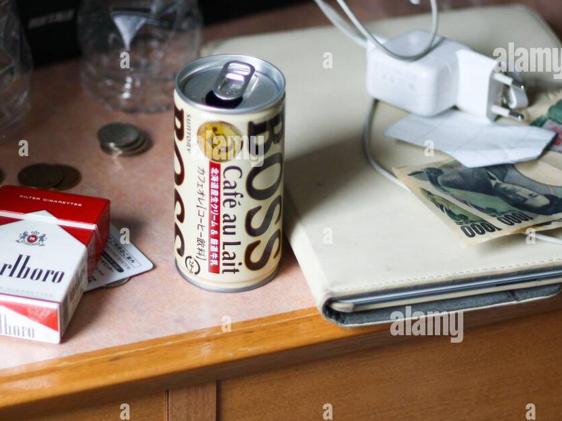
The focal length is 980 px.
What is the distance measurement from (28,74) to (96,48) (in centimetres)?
10

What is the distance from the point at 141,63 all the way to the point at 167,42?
0.04 m

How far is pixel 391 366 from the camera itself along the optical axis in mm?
764

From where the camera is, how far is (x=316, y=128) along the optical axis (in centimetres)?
84

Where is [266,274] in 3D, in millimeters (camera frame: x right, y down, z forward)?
(-11, 47, 720)

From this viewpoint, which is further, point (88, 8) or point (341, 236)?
point (88, 8)

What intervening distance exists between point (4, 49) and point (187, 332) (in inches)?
14.8

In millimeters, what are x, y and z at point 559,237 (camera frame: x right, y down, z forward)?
(205, 20, 734)

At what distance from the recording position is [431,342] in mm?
764

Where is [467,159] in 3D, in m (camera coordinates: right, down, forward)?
(0.15, -0.04, 0.80)

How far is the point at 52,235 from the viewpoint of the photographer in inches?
27.4

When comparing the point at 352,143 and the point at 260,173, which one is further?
the point at 352,143

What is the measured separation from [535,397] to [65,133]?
18.5 inches

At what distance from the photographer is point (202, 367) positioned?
2.20ft

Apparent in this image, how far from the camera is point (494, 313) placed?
75cm

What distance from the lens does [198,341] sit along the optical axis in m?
0.68

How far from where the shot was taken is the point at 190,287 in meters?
0.72

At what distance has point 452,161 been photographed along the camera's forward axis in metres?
0.80

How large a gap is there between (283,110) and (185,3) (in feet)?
1.34

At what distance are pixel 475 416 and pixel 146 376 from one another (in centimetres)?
32
